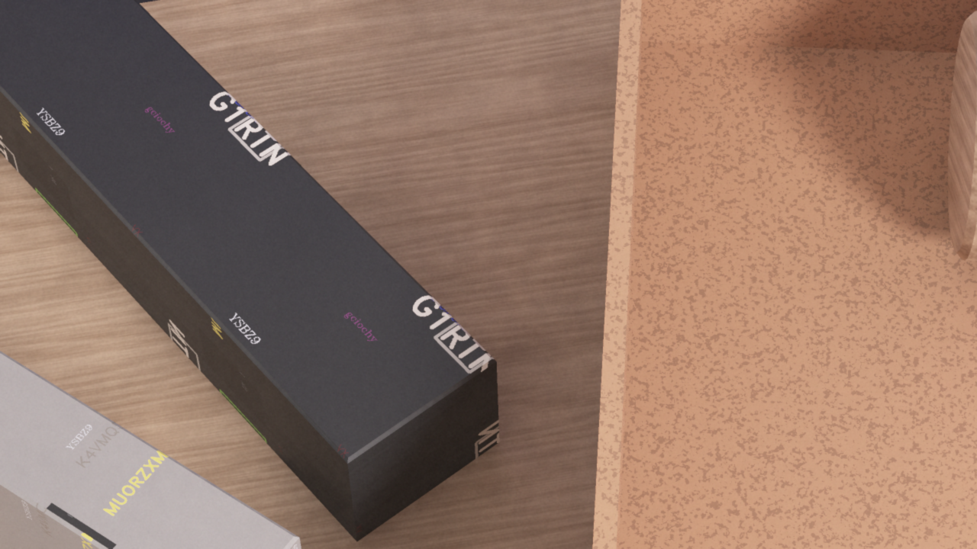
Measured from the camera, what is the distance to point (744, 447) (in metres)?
0.66

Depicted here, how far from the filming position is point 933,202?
2.314 ft

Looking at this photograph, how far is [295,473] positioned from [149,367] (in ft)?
0.16

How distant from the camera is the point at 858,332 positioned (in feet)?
2.24

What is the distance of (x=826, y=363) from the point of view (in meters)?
0.68

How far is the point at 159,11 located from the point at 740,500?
0.22 metres

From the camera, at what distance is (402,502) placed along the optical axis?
0.65 meters

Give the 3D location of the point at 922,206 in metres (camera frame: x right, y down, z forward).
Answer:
(0.112, -0.018, 0.705)

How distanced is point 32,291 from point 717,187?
17.9cm

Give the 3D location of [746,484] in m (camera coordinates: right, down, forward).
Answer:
(0.062, 0.051, 0.656)

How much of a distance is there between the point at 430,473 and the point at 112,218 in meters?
0.10

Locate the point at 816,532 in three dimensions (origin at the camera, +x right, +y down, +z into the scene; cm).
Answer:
(7.8, 6.1, 64.8)

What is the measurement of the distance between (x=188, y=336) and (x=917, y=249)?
0.611 feet

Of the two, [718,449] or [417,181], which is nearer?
[718,449]

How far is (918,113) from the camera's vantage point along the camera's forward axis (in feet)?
2.37

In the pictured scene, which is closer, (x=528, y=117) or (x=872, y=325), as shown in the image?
(x=872, y=325)

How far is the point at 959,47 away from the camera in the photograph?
0.69 metres

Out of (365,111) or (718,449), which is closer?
(718,449)

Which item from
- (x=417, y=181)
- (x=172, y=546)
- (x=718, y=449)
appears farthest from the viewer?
(x=417, y=181)

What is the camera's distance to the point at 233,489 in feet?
2.17

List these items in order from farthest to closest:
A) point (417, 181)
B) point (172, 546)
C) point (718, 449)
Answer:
point (417, 181), point (718, 449), point (172, 546)

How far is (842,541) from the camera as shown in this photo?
0.65 meters

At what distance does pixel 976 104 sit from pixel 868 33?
0.09m
